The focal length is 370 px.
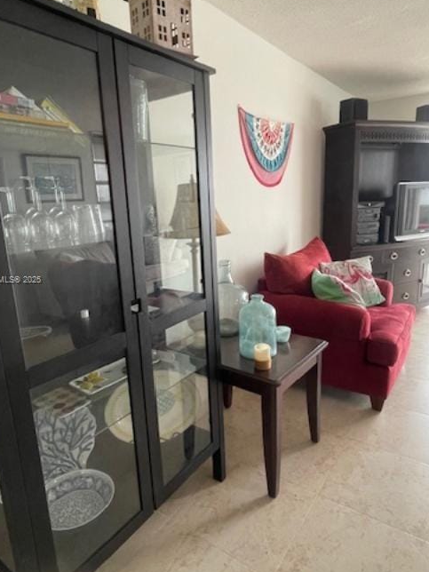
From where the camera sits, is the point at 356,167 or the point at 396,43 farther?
the point at 356,167

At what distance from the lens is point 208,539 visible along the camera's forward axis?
148 cm

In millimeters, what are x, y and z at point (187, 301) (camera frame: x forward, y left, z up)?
(1460, 107, -60)

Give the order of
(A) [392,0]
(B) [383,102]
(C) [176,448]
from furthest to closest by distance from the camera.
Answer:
(B) [383,102]
(A) [392,0]
(C) [176,448]

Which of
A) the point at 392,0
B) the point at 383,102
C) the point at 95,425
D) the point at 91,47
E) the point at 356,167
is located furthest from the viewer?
the point at 383,102

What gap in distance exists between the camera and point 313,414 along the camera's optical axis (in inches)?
78.4

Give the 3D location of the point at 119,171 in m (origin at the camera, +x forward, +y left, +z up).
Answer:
(1.09, 0.29, 0.34)

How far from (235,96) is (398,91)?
2858 millimetres

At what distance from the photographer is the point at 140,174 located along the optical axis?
126cm

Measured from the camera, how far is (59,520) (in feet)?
4.10

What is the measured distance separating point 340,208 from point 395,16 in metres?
1.59

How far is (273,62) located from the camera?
2722 mm

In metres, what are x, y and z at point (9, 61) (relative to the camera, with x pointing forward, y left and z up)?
(0.90, 0.52, 0.56)

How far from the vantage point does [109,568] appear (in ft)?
4.51

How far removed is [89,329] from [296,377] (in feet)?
3.22

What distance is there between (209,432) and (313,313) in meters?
1.06

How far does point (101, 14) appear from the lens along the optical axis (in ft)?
4.81

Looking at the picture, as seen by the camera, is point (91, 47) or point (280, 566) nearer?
point (91, 47)

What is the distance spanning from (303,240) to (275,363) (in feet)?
6.71

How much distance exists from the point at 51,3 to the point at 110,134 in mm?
320

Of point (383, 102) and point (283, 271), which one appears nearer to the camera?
point (283, 271)

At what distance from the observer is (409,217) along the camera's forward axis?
3.86 meters

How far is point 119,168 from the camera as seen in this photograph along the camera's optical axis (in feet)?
3.58
